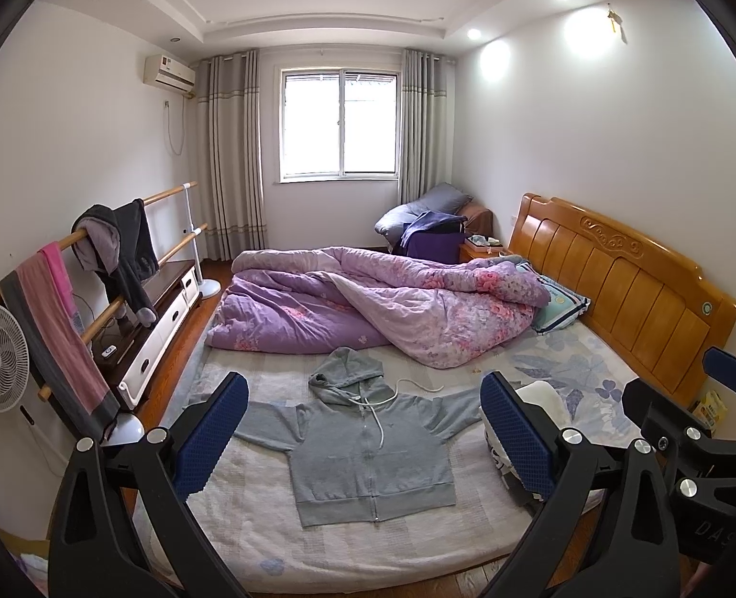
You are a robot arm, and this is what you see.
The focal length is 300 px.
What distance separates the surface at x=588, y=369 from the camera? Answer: 1.03m
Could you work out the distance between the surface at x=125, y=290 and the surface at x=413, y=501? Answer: 1.71m
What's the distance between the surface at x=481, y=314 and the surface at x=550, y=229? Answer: 1.01m
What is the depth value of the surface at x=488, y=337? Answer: 1.16m
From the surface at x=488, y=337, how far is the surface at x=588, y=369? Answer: 0.54m
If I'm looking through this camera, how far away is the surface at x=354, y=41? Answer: 2.28m
